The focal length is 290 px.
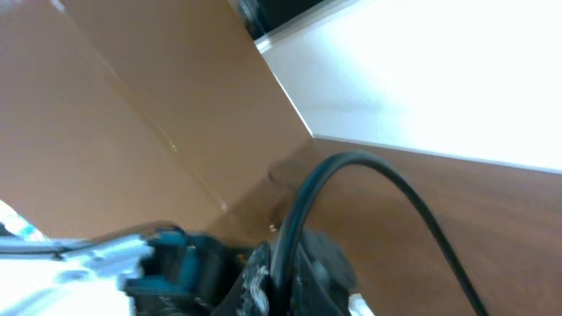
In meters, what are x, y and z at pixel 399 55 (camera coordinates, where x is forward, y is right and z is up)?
(0.551, 0.234, 0.197)

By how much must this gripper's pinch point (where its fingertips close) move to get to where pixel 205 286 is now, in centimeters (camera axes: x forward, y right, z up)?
(11.2, -5.3, -6.0)

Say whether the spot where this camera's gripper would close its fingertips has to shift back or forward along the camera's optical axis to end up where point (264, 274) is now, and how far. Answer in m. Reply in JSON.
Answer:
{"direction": "back", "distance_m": 0.024}

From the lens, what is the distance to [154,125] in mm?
856

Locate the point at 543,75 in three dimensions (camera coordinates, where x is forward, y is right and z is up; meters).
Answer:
(0.387, 0.363, 0.112)

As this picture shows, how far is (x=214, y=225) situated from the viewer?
93.1 centimetres

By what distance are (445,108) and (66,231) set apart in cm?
99.5

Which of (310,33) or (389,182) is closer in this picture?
(389,182)

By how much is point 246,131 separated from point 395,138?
1.604 feet

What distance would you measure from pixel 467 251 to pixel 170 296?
425 millimetres

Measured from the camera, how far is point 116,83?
796 millimetres

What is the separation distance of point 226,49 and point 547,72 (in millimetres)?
792

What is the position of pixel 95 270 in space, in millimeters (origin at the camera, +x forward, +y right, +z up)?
(202, -131, -81)

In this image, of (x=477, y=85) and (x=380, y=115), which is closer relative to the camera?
(x=477, y=85)

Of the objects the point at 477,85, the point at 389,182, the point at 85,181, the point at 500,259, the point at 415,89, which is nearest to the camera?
the point at 500,259

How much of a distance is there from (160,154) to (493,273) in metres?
0.834

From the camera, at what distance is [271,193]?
887 millimetres

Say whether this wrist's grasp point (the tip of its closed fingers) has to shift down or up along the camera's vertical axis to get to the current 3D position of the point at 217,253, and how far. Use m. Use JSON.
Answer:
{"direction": "down", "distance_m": 0.046}

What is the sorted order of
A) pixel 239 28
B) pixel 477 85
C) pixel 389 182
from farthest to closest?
pixel 239 28 > pixel 389 182 > pixel 477 85

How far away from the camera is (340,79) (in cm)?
74.1

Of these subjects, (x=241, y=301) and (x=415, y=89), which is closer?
(x=241, y=301)

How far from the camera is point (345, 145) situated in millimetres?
876

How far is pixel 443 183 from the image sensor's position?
1.795 ft

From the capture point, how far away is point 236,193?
1.000m

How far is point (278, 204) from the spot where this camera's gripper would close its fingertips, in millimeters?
721

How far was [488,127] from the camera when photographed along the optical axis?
502mm

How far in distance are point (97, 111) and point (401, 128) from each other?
808 mm
